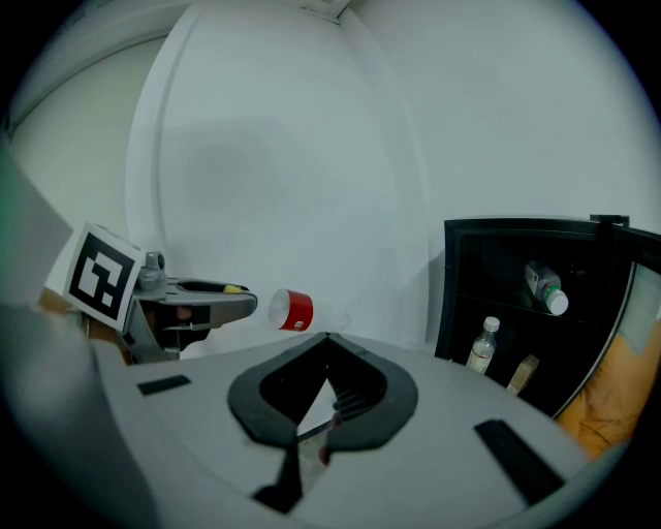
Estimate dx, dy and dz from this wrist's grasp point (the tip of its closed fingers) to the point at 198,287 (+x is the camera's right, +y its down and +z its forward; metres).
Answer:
(-0.164, -0.017, 0.061)

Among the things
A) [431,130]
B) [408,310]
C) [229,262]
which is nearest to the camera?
[229,262]

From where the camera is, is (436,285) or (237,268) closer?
(237,268)

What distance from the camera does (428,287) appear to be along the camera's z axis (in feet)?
2.155

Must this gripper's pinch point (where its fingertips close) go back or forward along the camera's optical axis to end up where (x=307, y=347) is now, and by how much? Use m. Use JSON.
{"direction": "back", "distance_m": 0.019}

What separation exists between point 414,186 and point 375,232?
0.280m

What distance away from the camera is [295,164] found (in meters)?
0.464

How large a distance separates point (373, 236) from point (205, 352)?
0.751 metres

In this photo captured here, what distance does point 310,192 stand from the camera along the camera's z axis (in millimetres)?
500

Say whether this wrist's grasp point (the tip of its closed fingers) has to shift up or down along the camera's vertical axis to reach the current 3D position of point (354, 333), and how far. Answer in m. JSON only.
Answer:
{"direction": "down", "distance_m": 0.272}

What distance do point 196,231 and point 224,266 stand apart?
0.122 m

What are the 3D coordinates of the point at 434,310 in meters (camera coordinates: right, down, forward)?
(0.545, 0.261, 0.701)

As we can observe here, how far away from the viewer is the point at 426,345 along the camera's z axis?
2.327ft

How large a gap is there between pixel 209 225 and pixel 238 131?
0.999 feet

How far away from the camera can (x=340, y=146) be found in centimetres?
53.9

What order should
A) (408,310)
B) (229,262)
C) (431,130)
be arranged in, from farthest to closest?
(408,310)
(431,130)
(229,262)

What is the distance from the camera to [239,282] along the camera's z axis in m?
0.411

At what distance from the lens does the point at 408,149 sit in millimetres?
571

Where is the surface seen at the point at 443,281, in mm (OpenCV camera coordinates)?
(542, 101, 640)

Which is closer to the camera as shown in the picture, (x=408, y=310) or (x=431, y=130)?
(x=431, y=130)

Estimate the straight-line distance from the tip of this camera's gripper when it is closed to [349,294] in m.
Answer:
0.529

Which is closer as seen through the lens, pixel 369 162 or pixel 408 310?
pixel 369 162

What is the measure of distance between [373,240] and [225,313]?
2.020 ft

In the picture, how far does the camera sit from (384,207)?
2.211ft

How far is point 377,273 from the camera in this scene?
688mm

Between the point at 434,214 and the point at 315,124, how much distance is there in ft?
2.032

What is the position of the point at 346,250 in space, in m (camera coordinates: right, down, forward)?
(0.065, -0.038, 0.594)
